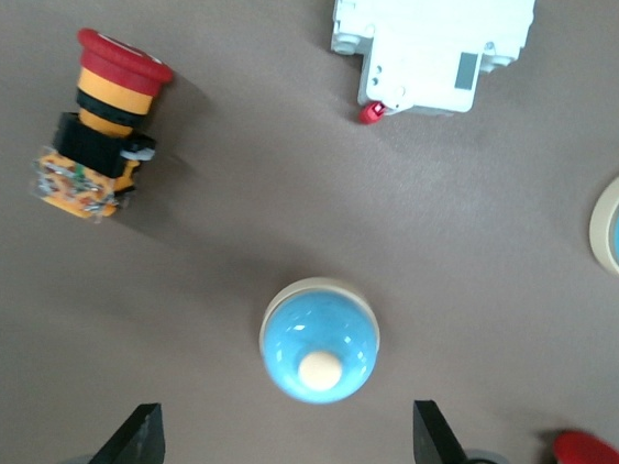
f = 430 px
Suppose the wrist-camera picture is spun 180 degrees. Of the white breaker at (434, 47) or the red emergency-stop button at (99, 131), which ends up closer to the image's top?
The red emergency-stop button
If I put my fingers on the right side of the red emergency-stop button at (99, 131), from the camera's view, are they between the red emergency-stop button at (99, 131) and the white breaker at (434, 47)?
Yes
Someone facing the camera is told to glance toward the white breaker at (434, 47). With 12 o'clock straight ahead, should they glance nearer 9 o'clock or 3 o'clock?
9 o'clock
